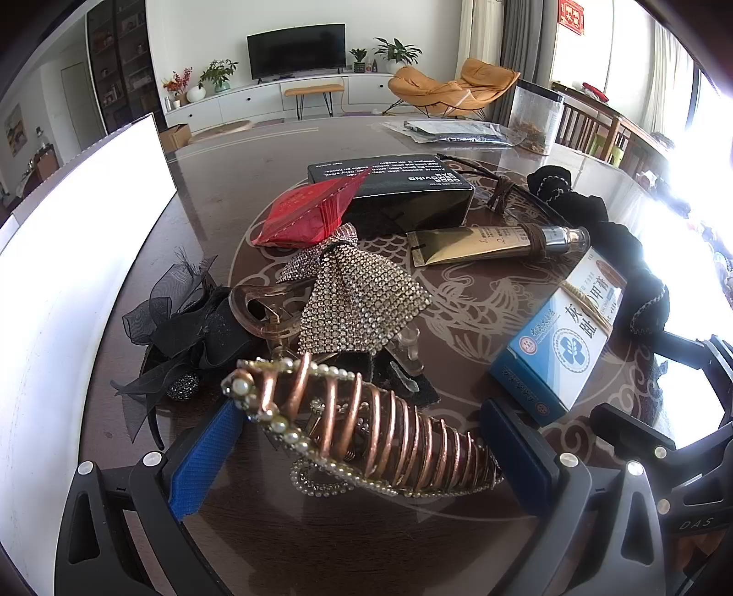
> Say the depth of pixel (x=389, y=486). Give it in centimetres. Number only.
6.8
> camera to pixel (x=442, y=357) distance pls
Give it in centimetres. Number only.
13.0
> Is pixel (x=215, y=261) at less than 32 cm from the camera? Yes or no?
Yes
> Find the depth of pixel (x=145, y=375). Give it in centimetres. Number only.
9.4
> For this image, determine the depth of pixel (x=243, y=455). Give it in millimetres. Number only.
102
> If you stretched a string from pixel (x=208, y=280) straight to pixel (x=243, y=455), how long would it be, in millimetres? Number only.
87
